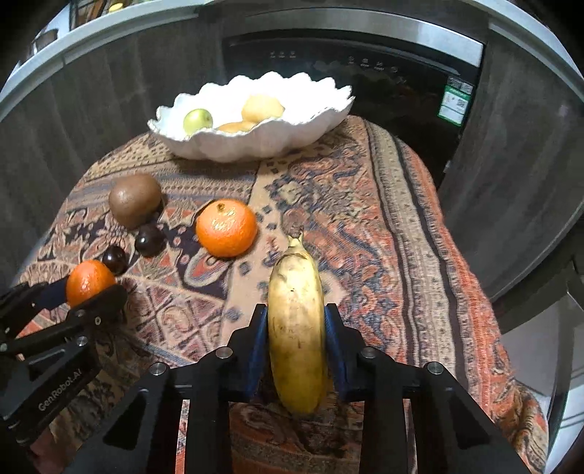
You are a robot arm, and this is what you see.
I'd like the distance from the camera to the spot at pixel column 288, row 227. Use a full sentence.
The distance between the lens and the spot at pixel column 288, row 227 is 0.191 meters.
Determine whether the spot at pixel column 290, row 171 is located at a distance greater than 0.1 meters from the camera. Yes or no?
Yes.
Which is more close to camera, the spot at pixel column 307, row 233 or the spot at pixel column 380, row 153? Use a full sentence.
Of the spot at pixel column 307, row 233 and the spot at pixel column 380, row 153, the one in front from the camera's view is the spot at pixel column 307, row 233.
